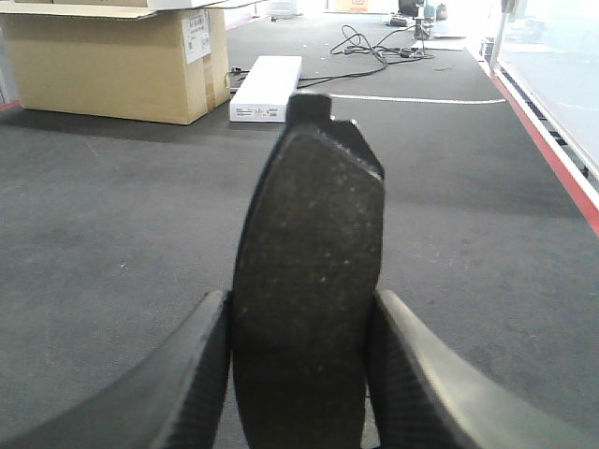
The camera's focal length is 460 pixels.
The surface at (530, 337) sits 0.47 meters from the camera.
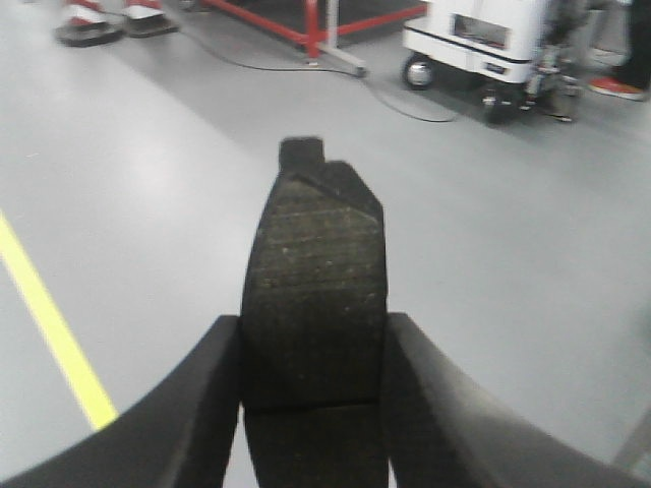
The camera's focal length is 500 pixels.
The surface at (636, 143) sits 2.35 meters from the camera.
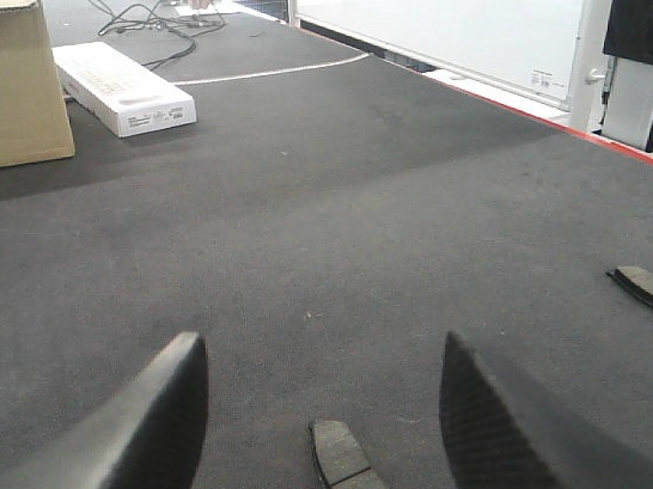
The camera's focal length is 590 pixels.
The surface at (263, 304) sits 0.58 meters from the camera.
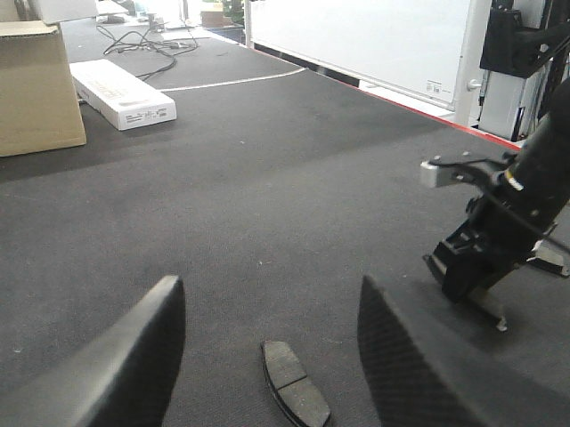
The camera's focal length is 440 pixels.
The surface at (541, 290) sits 0.51 meters from the camera.
